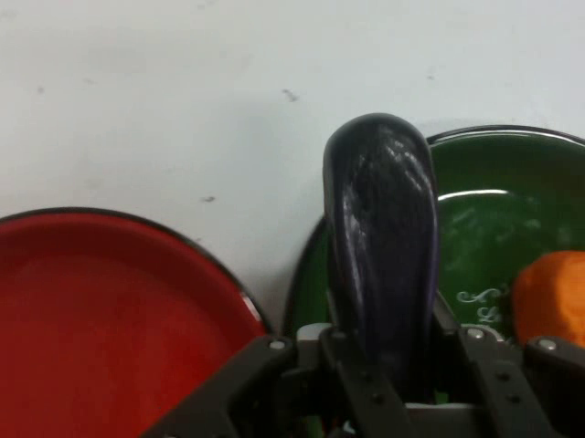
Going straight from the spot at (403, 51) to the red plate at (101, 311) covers 0.23 metres.
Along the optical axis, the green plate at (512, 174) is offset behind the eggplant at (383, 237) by 0.16 metres.
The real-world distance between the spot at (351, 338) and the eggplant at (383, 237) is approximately 0.03 metres.
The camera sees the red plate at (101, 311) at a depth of 0.31 metres.
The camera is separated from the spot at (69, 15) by 0.35 metres.
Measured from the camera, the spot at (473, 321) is 0.31 metres away.
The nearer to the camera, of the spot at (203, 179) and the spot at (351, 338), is the spot at (351, 338).
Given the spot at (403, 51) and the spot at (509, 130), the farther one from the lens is the spot at (403, 51).
